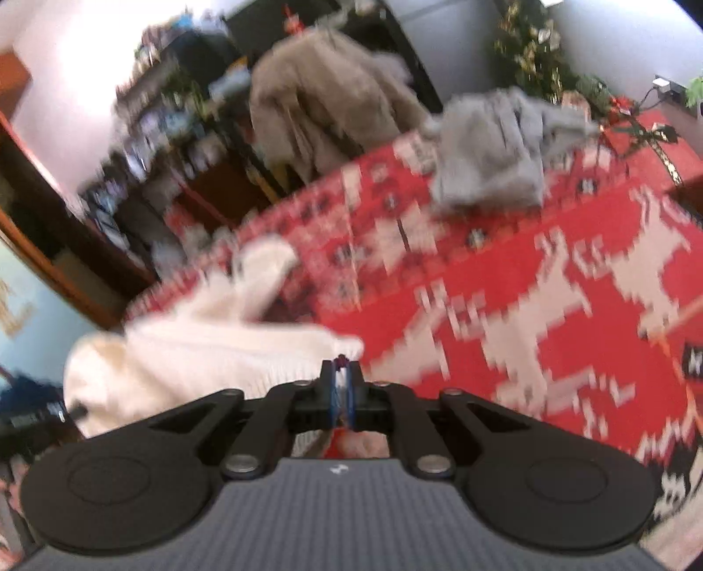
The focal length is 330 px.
> Range to the spot at column 523, row 460 (mm)?
52 mm
> Compute the depth of the spot at column 507, row 428 in camera coordinates. (in mm)
68 mm
> I'd like the distance from the camera to the spot at column 423, row 142. (in mm)
428 mm
> How far back from the lens is the spot at column 593, row 316 (mm)?
174 mm
